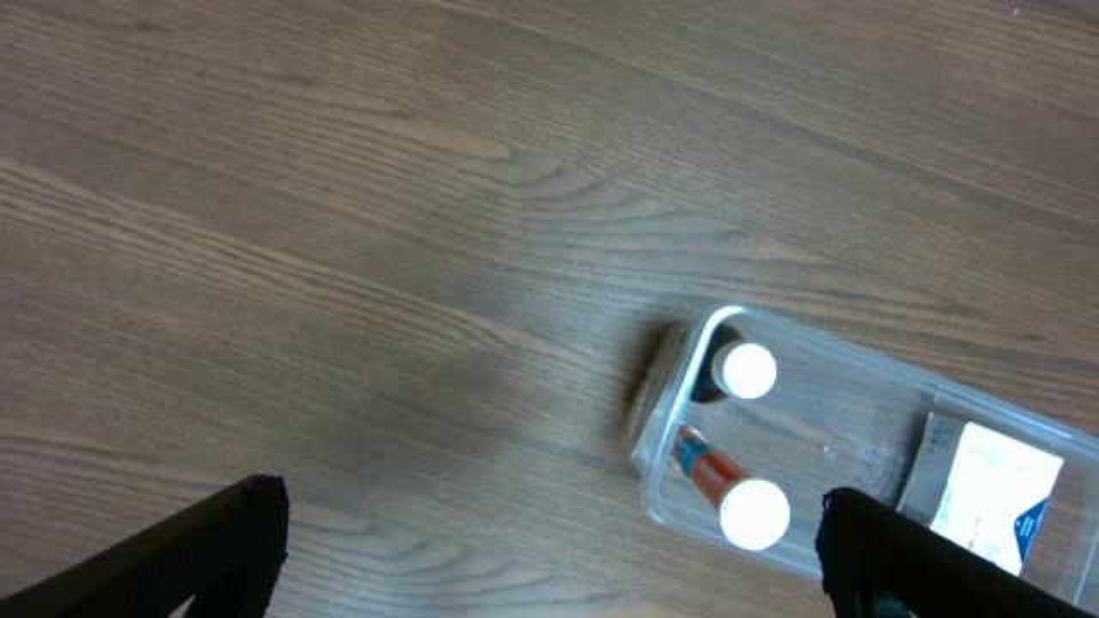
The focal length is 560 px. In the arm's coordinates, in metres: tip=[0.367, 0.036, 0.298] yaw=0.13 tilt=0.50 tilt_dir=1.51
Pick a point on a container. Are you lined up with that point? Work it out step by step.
Container: at (821, 436)
Spot straight below the gripper: (505, 371)
Offset right in the picture ≈ 0.238 m
Offset up in the picture ≈ -0.048 m
Picture right, in the arm's axes = (cos(yaw), sin(yaw)) = (cos(0.13), sin(0.13)) = (0.992, 0.130)
Picture up, in the arm's axes = (-sin(yaw), cos(yaw)) = (-0.130, 0.992)
Move = offset right · picture right + offset up · picture up = 0.238 · (0.992, 0.130) + (-0.048) · (-0.130, 0.992) = (0.242, -0.017) m
Goal = tip + move = (0.367, 0.036) + (0.242, -0.017) = (0.609, 0.019) m
Length of the move = √(0.242² + (-0.017)²) = 0.243 m
Lined up (within 0.02 m)? 0.243 ≥ 0.02, so no
